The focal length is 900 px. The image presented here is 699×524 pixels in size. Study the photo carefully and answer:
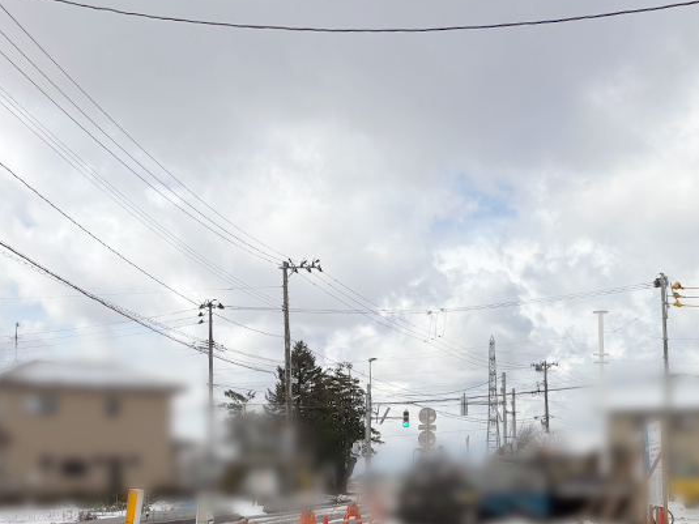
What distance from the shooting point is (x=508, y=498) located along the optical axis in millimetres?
4061

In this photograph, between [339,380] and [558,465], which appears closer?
[558,465]

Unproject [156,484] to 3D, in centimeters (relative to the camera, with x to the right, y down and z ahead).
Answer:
(-34, 40, 166)

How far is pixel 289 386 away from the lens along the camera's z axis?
6.50 m

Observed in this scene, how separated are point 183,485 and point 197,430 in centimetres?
15

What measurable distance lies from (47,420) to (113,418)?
0.11 m

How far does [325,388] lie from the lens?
5.44m

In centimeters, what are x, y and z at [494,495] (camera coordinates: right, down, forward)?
(66, 108, 403)

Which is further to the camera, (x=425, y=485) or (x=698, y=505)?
(x=425, y=485)

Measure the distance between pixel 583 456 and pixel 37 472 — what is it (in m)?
2.48

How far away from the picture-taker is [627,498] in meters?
3.88

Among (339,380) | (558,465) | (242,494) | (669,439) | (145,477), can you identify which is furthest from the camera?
(339,380)

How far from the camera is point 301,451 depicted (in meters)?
2.38

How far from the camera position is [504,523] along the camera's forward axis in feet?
14.0

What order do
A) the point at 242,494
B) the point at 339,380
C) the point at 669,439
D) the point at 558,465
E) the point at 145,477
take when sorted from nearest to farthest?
the point at 145,477 → the point at 242,494 → the point at 669,439 → the point at 558,465 → the point at 339,380

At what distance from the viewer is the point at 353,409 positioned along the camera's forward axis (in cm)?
467

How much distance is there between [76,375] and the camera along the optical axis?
1.79m

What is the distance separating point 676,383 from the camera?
10.2ft

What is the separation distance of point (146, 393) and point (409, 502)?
2.32 m

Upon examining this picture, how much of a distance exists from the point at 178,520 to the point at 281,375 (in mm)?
10403

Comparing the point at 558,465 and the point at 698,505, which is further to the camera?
the point at 558,465

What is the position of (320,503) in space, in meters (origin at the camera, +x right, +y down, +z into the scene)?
(-0.10, 0.81, 2.98)

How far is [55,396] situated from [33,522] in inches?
25.3
